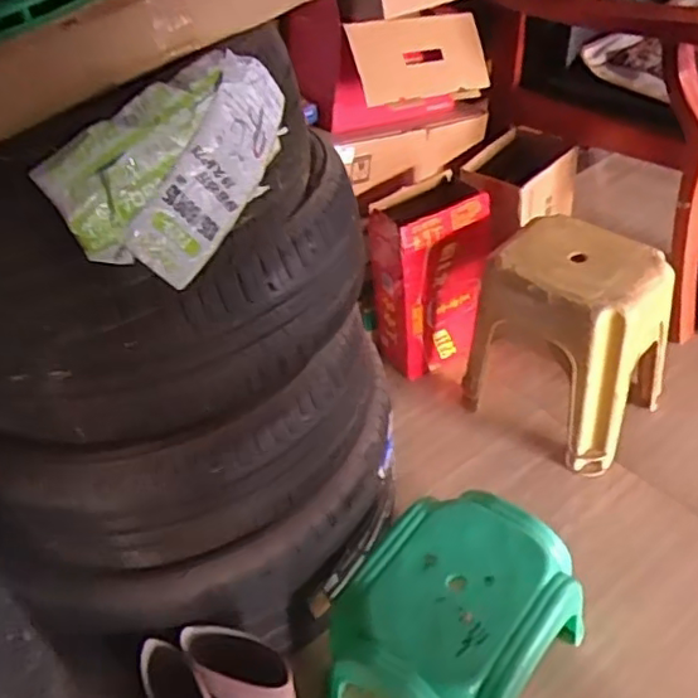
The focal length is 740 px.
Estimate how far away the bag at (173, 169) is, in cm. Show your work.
Edges: (77, 242), (283, 96)
True span ≈ 23.5 cm
Span in the image = √((283 - 77)² + (242 - 96)²) = 252 px
Depth = focal length · true span / span in the image = 740 · 23.5 / 252 = 69.0 cm
